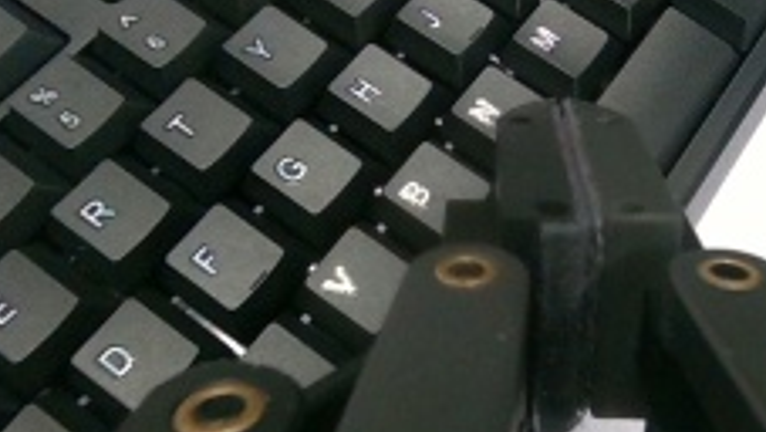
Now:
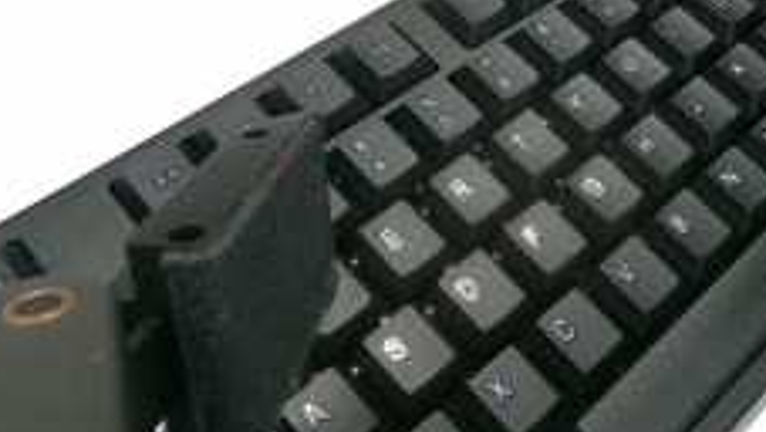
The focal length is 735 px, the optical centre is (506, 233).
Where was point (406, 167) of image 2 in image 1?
[16, 199]
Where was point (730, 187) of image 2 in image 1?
[487, 126]
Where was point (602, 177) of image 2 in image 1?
[302, 152]
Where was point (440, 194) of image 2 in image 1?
[69, 227]
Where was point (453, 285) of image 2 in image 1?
[94, 359]
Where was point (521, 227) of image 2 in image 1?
[189, 251]
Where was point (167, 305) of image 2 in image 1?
on the gripper
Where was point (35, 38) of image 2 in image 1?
out of view
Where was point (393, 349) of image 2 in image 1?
out of view
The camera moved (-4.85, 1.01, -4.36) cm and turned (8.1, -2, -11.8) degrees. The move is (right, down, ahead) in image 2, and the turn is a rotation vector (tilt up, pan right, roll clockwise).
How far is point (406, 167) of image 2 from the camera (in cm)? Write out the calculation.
Match in image 1: (16, 199)
Lens distortion: small
Corrected for the turn = (16, 199) rotated by (-8.1, 2, 11.8) degrees = (61, 208)
Parallax in x = 61 - 406 = -345 px
Pixels from centre = 61 - 506 = -445 px
Depth = (focal length * move right - pixels from centre * move ahead) / parallax = (735 * (-4.85) - (-445) * (-4.36)) / (-345) = (-3564.75 - 1940.2) / (-345) = -5504.95 / (-345) = 16.0 cm
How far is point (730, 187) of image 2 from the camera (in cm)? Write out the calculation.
Match in image 1: (487, 126)
Lens distortion: small
Corrected for the turn = (487, 126) rotated by (-8.1, 2, 11.8) degrees = (524, 231)
Parallax in x = 524 - 730 = -206 px
Pixels from centre = 524 - 506 = 18 px
Depth = (focal length * move right - pixels from centre * move ahead) / parallax = (735 * (-4.85) - 18 * (-4.36)) / (-206) = (-3564.75 - (-78.48)) / (-206) = -3486.27 / (-206) = 16.9 cm
